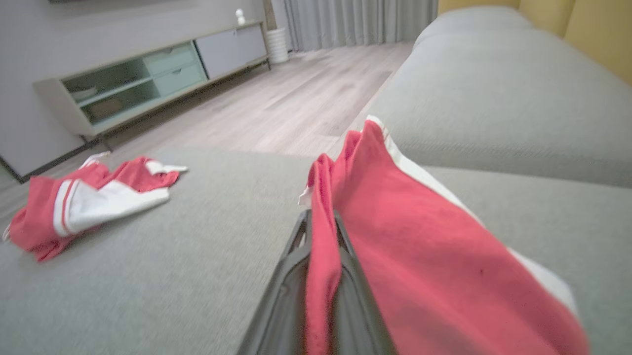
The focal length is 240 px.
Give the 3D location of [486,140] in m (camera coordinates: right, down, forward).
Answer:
(0.282, -0.094, 0.396)

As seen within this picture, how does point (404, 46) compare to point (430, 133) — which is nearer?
point (430, 133)

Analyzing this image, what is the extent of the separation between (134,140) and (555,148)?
7.255 ft

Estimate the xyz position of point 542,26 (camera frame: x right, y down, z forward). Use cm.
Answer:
(114.9, -86.8, 115.6)

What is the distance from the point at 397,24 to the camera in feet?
9.697

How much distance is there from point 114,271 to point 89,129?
182.3 cm

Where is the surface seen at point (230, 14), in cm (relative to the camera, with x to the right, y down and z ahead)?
(-94.7, -202.0, 262.0)

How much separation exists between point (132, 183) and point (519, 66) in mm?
853

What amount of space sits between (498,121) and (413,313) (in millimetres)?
430

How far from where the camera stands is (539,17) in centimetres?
121.0

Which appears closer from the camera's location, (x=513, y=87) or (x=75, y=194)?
(x=75, y=194)

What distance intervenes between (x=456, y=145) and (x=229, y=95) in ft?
7.506

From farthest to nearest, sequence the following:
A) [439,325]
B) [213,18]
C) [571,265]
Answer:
[213,18], [571,265], [439,325]

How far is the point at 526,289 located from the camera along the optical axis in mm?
129

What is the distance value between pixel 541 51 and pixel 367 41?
3.019 meters

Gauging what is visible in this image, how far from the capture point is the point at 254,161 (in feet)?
1.302

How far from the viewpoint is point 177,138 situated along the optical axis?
1.613 m

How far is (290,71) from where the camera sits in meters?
2.674

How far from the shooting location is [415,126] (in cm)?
45.7

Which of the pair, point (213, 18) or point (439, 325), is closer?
point (439, 325)

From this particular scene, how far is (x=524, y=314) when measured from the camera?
128 mm

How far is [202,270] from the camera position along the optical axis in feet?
0.732

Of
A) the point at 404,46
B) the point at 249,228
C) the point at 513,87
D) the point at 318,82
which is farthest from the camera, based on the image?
the point at 404,46
